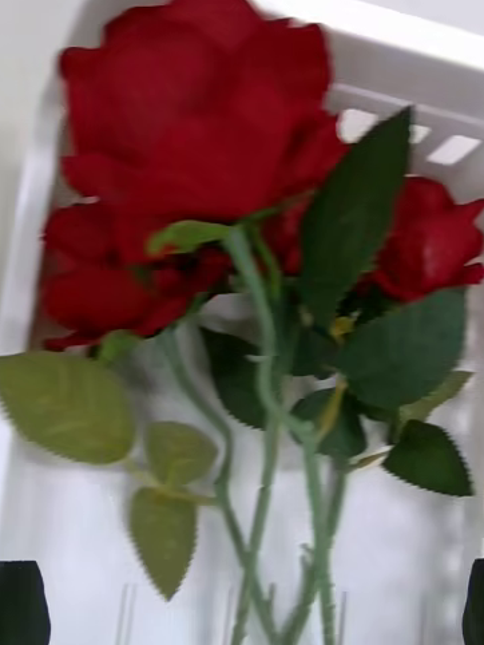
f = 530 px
Question: Would you say the spot at column 203, row 26 sits under 29 cm away from the camera?
Answer: yes

Question: Check: the spot at column 260, row 517 nearer than 30 cm to camera?
Answer: yes

Question: Not the pixel distance, the real one: how far is the spot at column 234, row 638 from the spot at column 44, row 218 (centimeters)? Number only.
Answer: 21.9

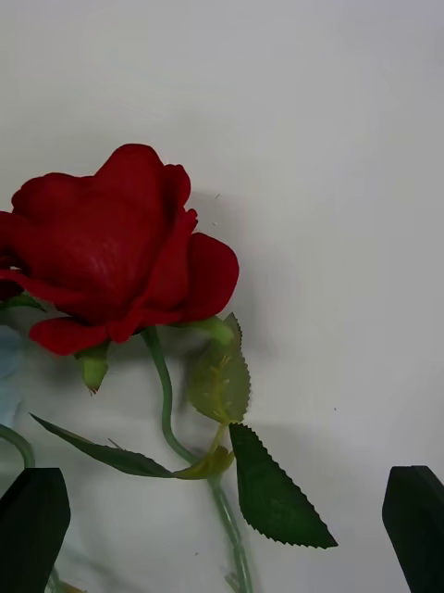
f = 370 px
Question: Would you say the spot at column 93, row 435 sits under 42 cm away from the camera?
Answer: yes

Question: Check: the spot at column 34, row 129 nearer than 12 cm to camera?
Answer: no

Question: Not the pixel distance, the real one: how far is the spot at column 212, row 213 from the spot at column 93, row 435 (centimeters)? Number only.
Answer: 12.5

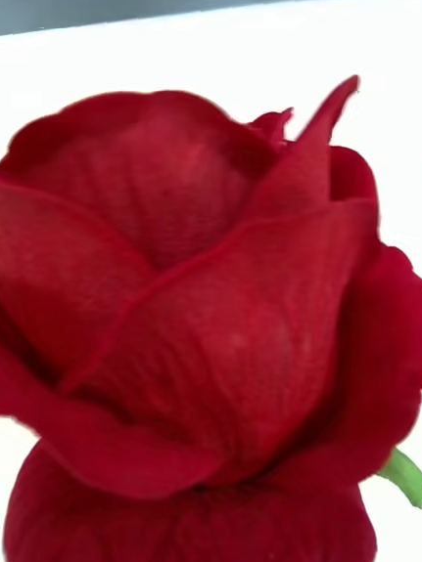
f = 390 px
Question: Would you say the spot at column 169, row 49 sits under 50 cm away from the camera?
Answer: yes

Question: Check: the spot at column 83, row 41 nearer than 17 cm to camera?
Answer: no

Question: Not the pixel distance, the real one: how far is the spot at column 297, row 120 from the spot at column 257, row 25 (centimeters)? Number only.
Answer: 9.6

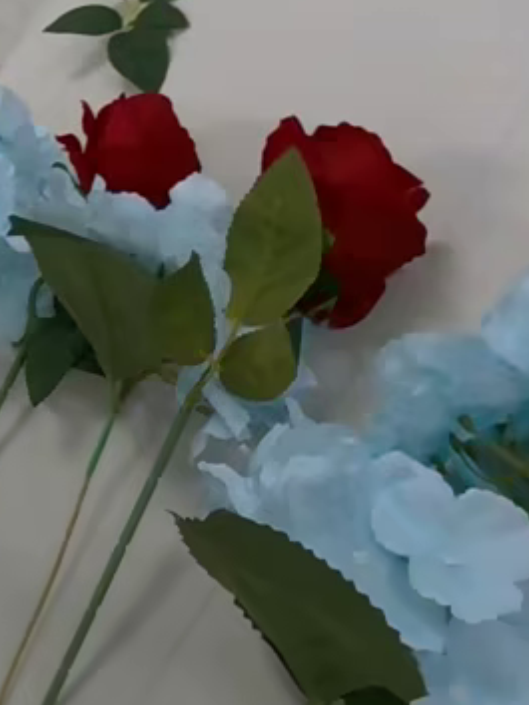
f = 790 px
Question: Would you say the spot at column 22, row 446 sits under 90 cm away from the camera?
Answer: yes

Question: Check: the spot at column 4, row 682 nearer than 30 cm to camera?
Answer: no

Question: Not the pixel distance, the real one: how far is the spot at column 22, row 446 from the spot at column 40, row 326 (centimeters)? Number only.
Answer: 7.2

